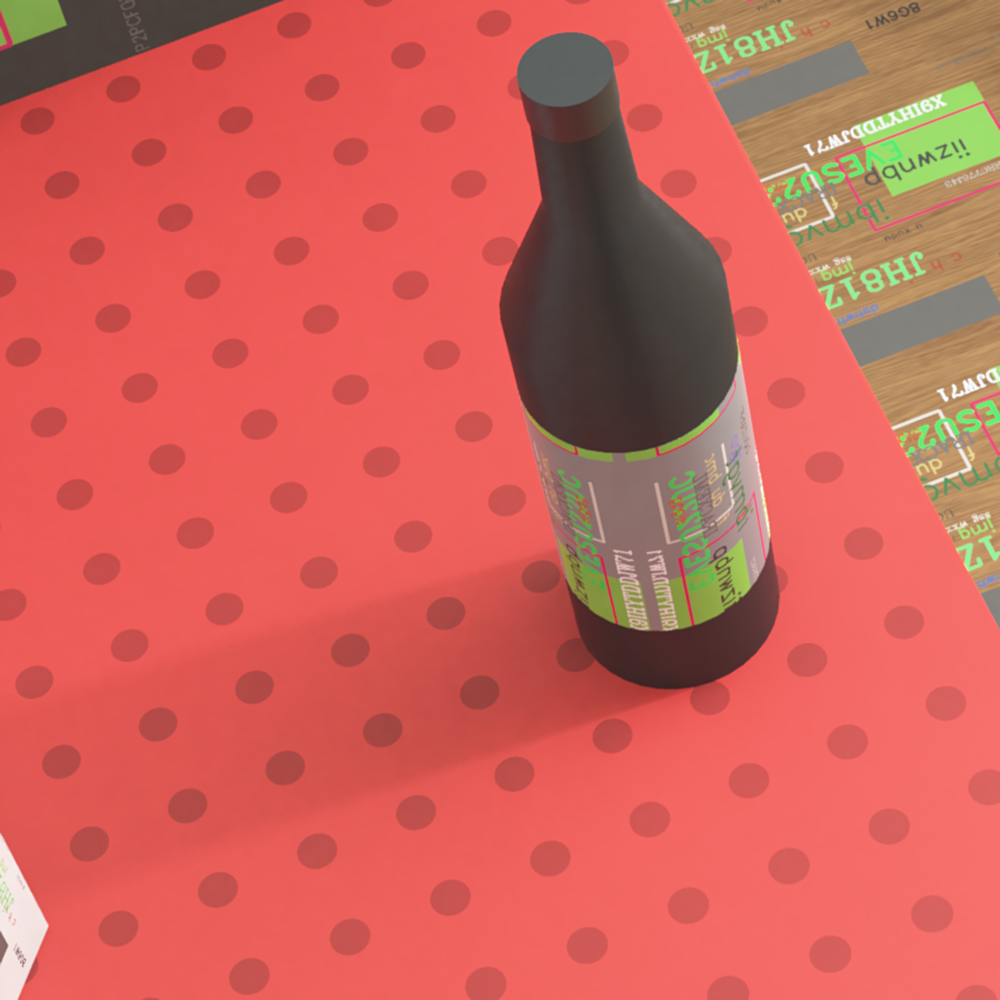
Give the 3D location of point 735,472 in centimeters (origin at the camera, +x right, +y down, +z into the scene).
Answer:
(8.1, -0.9, 133.1)

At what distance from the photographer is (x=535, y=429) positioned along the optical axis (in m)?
1.311

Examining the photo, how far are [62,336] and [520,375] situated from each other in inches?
12.60

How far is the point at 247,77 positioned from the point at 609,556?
1.180ft

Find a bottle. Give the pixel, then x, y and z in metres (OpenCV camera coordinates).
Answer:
[633, 395], at (0.043, -0.034, 1.266)

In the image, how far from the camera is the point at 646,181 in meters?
1.550

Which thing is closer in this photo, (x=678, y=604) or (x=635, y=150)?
(x=678, y=604)

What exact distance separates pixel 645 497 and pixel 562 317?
88mm

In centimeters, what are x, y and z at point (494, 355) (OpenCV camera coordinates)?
(-0.2, -5.6, 151.3)

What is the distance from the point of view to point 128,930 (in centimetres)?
139.1

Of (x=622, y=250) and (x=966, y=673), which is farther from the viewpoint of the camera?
(x=966, y=673)

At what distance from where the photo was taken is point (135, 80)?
1623 mm

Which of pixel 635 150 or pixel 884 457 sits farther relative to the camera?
pixel 635 150

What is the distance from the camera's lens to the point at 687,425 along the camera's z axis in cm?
128.9

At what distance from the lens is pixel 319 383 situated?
151.8cm

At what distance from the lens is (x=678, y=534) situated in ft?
4.376

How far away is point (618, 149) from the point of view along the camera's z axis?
1.210 metres

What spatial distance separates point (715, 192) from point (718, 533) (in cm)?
23.8
